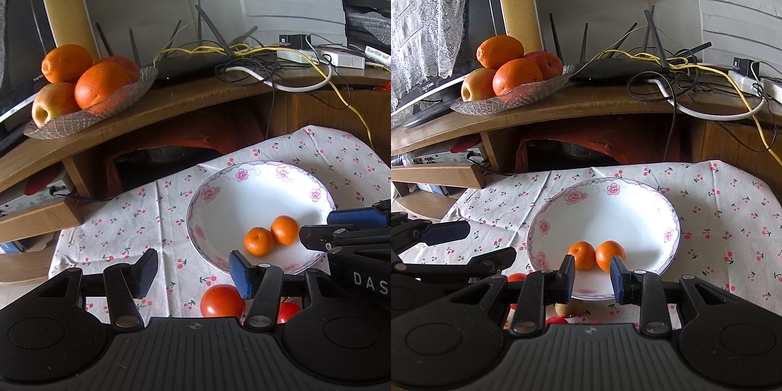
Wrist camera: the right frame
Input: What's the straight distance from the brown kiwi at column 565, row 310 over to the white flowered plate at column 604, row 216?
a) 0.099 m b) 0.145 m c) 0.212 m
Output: b) 0.145 m
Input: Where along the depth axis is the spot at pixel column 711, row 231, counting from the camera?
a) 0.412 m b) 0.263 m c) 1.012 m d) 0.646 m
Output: b) 0.263 m
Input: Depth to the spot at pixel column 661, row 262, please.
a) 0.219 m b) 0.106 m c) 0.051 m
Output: a) 0.219 m
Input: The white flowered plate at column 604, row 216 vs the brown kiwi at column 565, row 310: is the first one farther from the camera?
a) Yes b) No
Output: a) Yes
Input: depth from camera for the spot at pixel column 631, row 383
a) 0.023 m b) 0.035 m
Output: b) 0.035 m
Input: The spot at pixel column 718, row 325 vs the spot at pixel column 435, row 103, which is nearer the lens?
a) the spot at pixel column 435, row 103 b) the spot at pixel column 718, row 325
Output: b) the spot at pixel column 718, row 325
